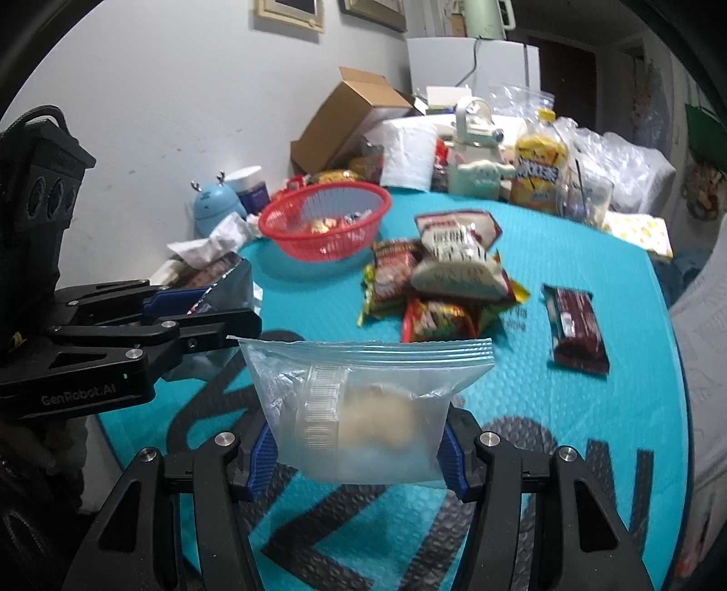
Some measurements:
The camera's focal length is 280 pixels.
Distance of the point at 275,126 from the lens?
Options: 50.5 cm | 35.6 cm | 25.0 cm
50.5 cm
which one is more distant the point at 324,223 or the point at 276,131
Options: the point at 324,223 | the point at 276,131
the point at 276,131
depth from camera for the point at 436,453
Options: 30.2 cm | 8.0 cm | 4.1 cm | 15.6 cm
8.0 cm
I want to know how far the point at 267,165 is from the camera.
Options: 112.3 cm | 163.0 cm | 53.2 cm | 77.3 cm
53.2 cm
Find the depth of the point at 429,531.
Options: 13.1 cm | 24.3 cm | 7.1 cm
13.1 cm
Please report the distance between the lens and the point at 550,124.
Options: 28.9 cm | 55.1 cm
28.9 cm
